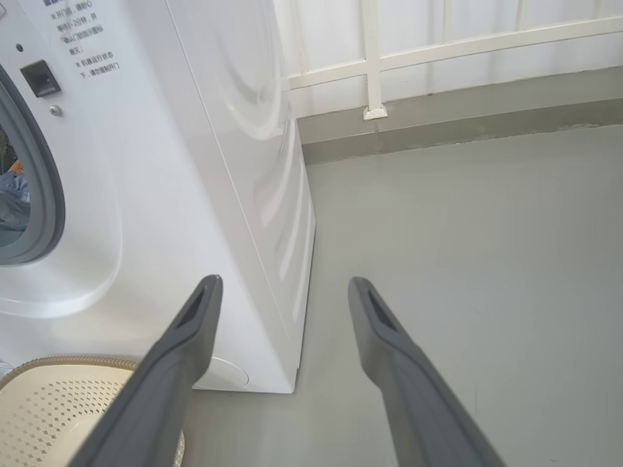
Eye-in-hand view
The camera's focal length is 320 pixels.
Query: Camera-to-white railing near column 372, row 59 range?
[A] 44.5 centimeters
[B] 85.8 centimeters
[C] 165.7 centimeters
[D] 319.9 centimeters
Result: [B]
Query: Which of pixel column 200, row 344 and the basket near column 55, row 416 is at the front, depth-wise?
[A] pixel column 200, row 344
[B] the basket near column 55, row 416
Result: [A]
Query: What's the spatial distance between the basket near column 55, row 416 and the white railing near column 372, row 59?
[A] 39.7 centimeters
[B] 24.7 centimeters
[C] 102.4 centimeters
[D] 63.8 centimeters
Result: [C]
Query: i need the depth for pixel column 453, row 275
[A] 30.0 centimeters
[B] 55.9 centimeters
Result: [B]
